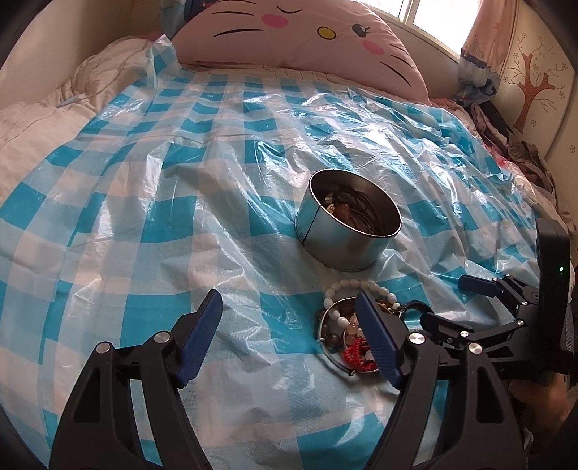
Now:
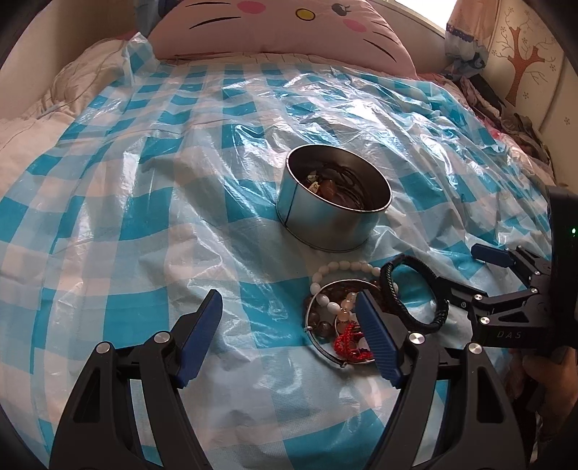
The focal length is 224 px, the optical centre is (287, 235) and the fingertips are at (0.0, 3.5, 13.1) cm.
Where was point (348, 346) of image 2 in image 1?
[356, 357]
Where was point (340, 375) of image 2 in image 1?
[347, 382]
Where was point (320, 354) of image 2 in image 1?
[329, 362]
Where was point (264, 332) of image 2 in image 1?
[282, 340]
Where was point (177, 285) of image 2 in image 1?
[201, 291]
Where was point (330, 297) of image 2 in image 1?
[340, 312]
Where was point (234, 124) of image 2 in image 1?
[256, 140]
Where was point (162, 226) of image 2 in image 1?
[185, 232]
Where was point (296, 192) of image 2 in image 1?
[317, 213]
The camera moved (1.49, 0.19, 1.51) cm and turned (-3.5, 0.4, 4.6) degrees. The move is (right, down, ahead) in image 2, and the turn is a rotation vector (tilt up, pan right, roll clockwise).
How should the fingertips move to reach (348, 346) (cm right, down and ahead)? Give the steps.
Same point in image 1: (356, 357)
Lens distortion: too large to triangulate
Estimated depth ≈ 11.8 cm
Right of the camera ≈ 3.6 cm
Down from the camera ≈ 6.7 cm
From the fingertips = (right, down, depth) - fingertips = (3.6, 6.7, 11.8) - (0.0, 3.5, 13.1) = (3.6, 3.2, -1.3) cm
Between the fingers? no
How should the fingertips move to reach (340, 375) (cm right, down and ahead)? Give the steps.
Same point in image 1: (347, 382)
Lens distortion: too large to triangulate
Estimated depth ≈ 11.2 cm
Right of the camera ≈ 3.2 cm
Down from the camera ≈ 8.4 cm
From the fingertips = (right, down, depth) - fingertips = (3.2, 8.4, 11.2) - (0.0, 3.5, 13.1) = (3.2, 4.9, -1.9) cm
Between the fingers? no
